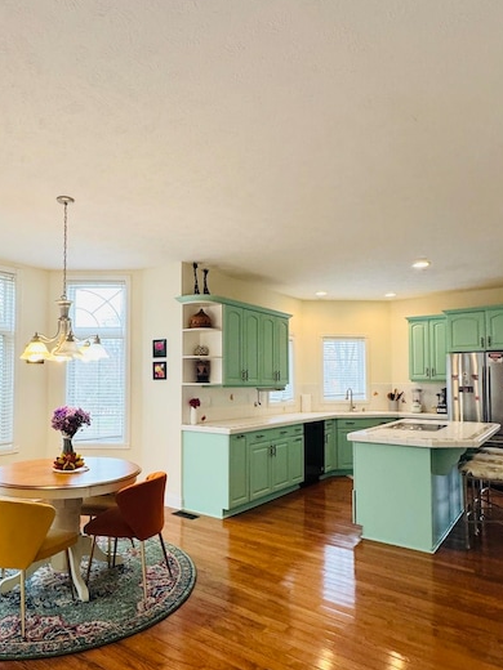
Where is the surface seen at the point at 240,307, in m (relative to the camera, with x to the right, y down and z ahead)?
(-0.18, -0.32, 5.45)

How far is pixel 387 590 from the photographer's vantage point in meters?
3.05

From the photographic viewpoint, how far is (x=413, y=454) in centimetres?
391

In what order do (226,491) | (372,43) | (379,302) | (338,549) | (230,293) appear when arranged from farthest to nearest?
(379,302) → (230,293) → (226,491) → (338,549) → (372,43)

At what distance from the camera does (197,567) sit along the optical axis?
326 cm

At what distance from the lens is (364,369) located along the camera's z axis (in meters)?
7.70

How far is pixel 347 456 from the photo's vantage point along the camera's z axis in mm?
6960

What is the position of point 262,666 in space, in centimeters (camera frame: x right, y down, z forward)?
(5, 171, 213)

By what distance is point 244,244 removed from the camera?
4.55 metres

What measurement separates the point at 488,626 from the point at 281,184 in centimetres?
312

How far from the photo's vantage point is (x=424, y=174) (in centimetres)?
319

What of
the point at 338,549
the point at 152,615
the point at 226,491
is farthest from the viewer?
the point at 226,491

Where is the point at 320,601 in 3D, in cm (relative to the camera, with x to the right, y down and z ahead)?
(44, 179, 285)

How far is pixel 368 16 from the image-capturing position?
1.82 metres

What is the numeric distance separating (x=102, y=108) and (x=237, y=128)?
734mm

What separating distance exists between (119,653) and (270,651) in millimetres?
817

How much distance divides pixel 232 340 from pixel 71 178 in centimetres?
277

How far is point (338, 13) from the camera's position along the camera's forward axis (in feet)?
5.90

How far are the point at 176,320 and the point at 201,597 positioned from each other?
3.07 meters

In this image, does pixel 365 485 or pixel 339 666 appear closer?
pixel 339 666

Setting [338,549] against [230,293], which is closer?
[338,549]

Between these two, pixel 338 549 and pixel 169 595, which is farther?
pixel 338 549

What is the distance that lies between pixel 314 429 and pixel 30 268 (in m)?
4.43
